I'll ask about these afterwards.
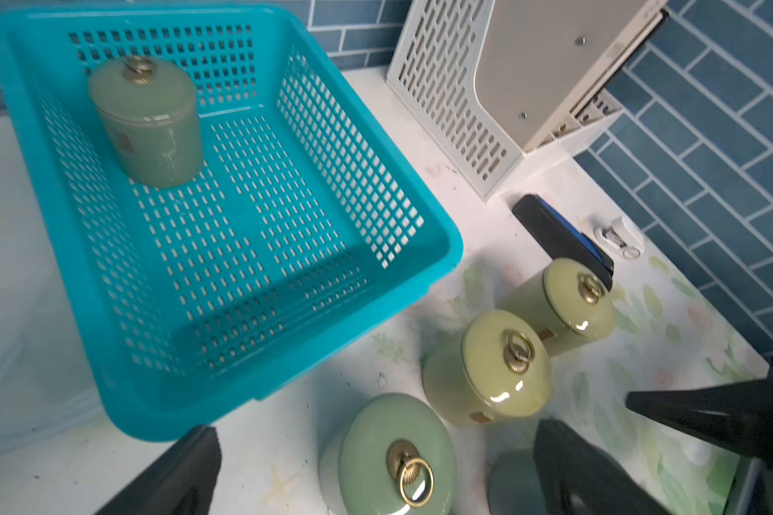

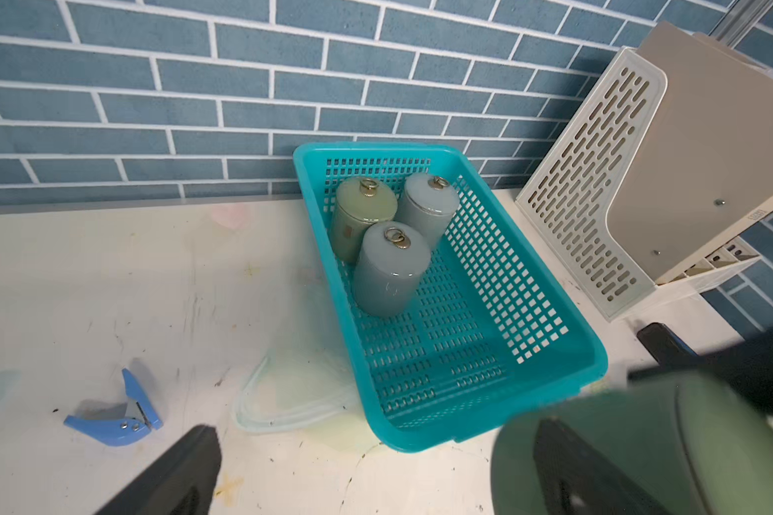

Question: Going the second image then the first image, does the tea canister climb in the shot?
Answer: yes

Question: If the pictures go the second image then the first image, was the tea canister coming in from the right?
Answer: yes

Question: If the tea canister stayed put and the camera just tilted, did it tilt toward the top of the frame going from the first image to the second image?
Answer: yes

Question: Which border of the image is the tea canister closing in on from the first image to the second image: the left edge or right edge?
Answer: right edge

